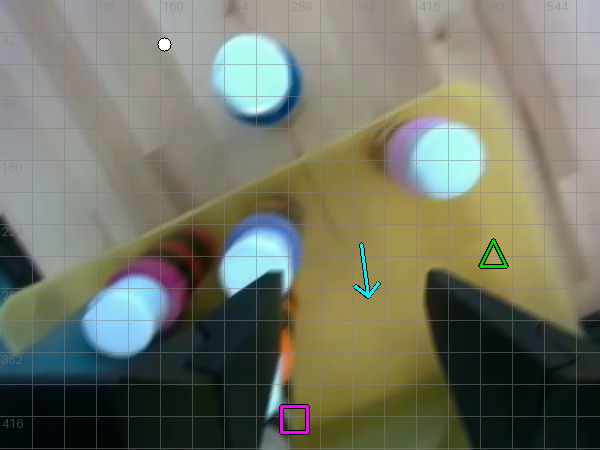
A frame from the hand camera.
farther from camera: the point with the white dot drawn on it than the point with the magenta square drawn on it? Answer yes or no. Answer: no
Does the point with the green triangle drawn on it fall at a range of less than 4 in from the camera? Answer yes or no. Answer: no
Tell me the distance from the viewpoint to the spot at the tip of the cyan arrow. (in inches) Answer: about 10.4 in
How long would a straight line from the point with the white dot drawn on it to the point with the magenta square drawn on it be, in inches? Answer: about 9.9 in
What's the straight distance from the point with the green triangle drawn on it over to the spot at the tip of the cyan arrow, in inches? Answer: about 3.4 in
